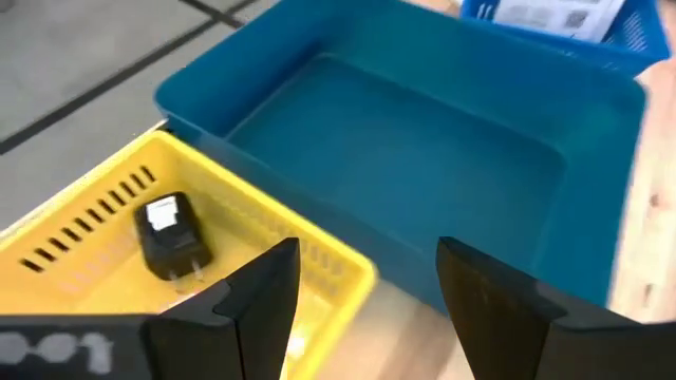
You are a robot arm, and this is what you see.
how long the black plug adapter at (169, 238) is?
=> 4.6 centimeters
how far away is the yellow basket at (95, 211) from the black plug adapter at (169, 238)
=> 4.3 centimeters
